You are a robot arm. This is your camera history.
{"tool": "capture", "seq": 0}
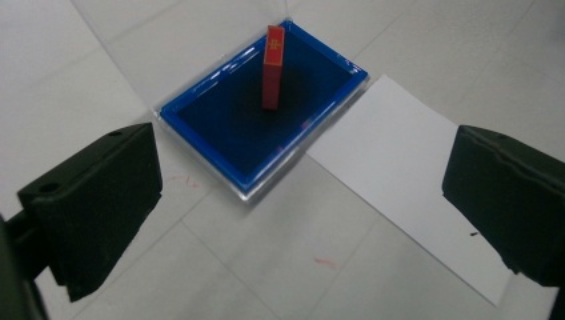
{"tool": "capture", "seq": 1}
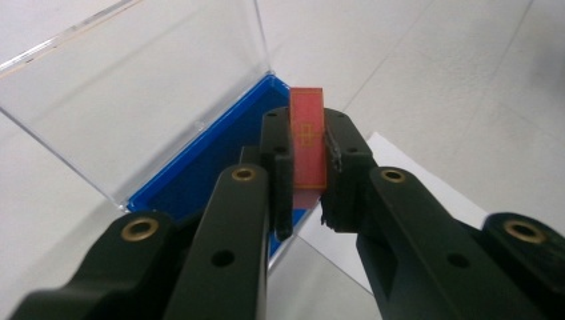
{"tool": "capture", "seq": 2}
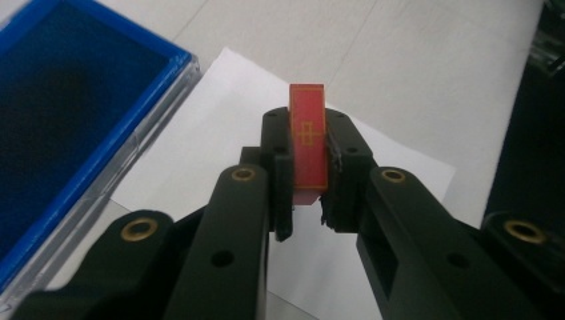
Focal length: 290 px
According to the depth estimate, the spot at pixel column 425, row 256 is 5.4 cm from the camera.
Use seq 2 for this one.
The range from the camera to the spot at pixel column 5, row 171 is 12.3 cm.
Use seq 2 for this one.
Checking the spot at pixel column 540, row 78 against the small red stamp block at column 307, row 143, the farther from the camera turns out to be the spot at pixel column 540, row 78.
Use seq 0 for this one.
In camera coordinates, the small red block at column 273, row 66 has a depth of 16.4 cm.
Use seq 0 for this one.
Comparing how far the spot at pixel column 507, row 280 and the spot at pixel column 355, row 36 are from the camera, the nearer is the spot at pixel column 507, row 280.
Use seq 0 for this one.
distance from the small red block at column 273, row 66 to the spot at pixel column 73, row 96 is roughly 15.5 cm
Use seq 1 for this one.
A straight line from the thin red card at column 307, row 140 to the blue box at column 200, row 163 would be 9.9 cm long.
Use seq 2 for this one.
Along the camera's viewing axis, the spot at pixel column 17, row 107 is 13.1 cm out.
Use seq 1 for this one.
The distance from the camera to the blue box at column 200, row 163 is 18.0 cm.
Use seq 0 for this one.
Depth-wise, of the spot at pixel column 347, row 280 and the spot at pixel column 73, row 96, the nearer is the spot at pixel column 347, row 280.
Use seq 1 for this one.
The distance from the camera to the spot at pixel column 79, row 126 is 19.3 cm.
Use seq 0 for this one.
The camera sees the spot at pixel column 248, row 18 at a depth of 26.1 cm.
